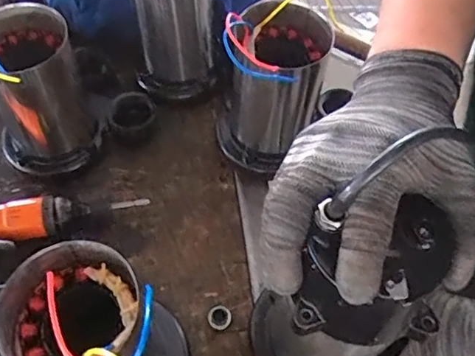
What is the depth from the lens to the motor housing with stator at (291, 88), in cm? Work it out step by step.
Edge pixels: (267, 0), (267, 177)
True size parallel to the image plane ~ 18.7 cm
Size in pixels = 177 - 0 = 177 px
Focal length ~ 530 px
Depth = focal length * true size / size in pixels = 530 * 18.7 / 177 = 56.0 cm
